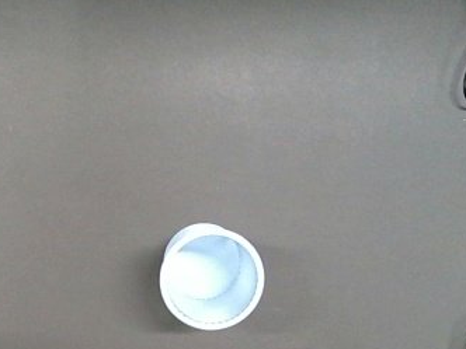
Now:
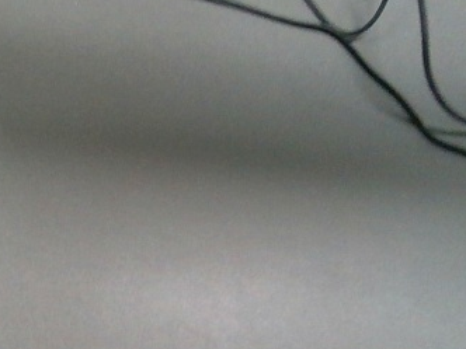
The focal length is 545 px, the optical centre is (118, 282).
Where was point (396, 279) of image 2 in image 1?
[370, 48]
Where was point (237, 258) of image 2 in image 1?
[254, 41]
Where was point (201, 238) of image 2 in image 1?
[228, 28]
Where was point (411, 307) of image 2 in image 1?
[378, 69]
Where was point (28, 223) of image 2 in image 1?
[105, 27]
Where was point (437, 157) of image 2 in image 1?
out of view
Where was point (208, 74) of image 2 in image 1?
out of view
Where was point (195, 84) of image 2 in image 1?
out of view
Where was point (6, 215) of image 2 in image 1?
[89, 22]
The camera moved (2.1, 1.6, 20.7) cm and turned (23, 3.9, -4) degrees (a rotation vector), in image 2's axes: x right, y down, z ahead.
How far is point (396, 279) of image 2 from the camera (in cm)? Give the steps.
Match in image 1: (370, 48)
Lens distortion: small
Without the rotation = (370, 48) rotated by (-23, -3.9, 4) degrees = (316, 297)
Disparity in x = 316 - 396 = -80 px
Pixels from centre = 316 - 118 = 198 px
Depth = (focal length * move right - pixels from centre * move ahead) / disparity = (545 * 2.1 - 198 * 20.7) / (-80) = (1144.5 - 4098.6) / (-80) = -2954.1 / (-80) = 36.9 cm
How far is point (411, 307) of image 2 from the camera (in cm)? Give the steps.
Match in image 1: (378, 69)
Lens distortion: small
Without the rotation = (378, 69) rotated by (-23, -3.9, 4) degrees = (325, 316)
Disparity in x = 325 - 411 = -86 px
Pixels from centre = 325 - 118 = 207 px
Depth = (focal length * move right - pixels from centre * move ahead) / disparity = (545 * 2.1 - 207 * 20.7) / (-86) = (1144.5 - 4284.9) / (-86) = -3140.4 / (-86) = 36.5 cm
